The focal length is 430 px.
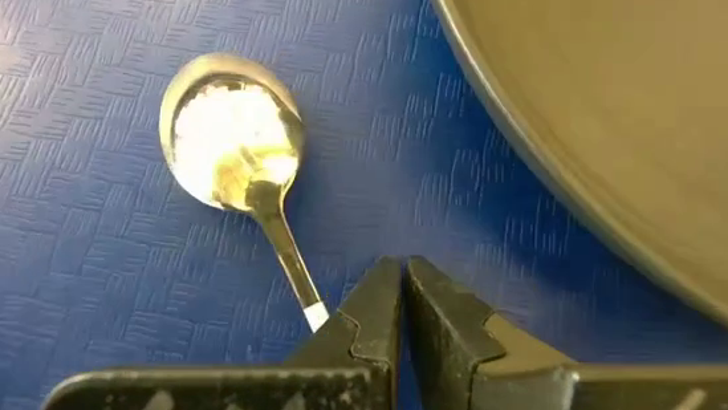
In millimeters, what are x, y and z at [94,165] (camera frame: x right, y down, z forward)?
(-73, -11, 114)

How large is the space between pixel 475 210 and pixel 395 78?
4.3 cm

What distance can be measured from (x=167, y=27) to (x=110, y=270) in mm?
71

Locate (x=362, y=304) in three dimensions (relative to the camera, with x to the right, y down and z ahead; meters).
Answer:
(0.000, 0.018, 0.077)

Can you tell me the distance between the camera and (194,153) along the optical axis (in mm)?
103

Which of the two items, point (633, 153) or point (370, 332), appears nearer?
point (370, 332)

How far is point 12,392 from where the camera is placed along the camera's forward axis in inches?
4.04

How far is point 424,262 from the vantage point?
0.10 meters

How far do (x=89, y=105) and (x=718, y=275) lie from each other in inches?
6.83

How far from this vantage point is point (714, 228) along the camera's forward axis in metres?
0.12

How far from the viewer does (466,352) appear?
0.203ft

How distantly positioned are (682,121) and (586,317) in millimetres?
66

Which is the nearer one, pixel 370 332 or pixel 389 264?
pixel 370 332

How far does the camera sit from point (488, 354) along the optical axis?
2.39 inches

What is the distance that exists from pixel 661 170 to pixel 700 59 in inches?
1.59

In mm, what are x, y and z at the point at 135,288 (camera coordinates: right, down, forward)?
(-57, 21, 107)

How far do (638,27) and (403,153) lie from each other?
8.6 cm

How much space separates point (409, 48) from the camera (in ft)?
0.40

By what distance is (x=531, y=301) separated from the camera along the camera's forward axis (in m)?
0.11

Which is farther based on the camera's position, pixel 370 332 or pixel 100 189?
pixel 100 189

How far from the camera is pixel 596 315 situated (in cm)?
11.3
